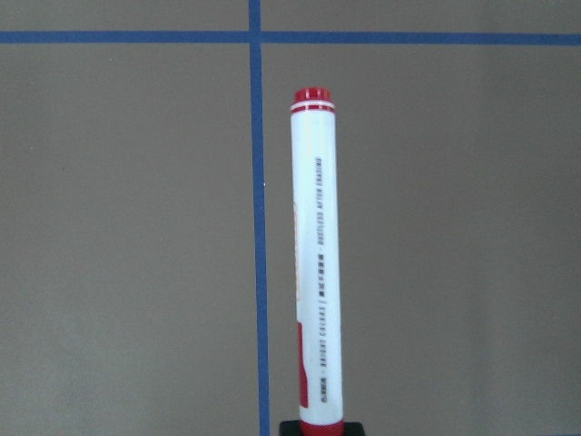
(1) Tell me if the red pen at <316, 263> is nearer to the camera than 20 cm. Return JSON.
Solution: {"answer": true}
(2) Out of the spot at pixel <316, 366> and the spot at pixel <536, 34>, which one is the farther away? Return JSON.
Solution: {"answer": "spot at pixel <536, 34>"}
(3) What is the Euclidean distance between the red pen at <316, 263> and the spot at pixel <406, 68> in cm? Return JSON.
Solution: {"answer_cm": 30.4}
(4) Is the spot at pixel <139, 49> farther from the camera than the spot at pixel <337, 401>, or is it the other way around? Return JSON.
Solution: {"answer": "spot at pixel <139, 49>"}
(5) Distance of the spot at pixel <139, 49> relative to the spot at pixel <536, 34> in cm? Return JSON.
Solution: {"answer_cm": 35.1}
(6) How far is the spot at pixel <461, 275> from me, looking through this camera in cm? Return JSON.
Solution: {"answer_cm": 40.5}
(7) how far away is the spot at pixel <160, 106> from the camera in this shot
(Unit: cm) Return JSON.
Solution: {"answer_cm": 37.2}
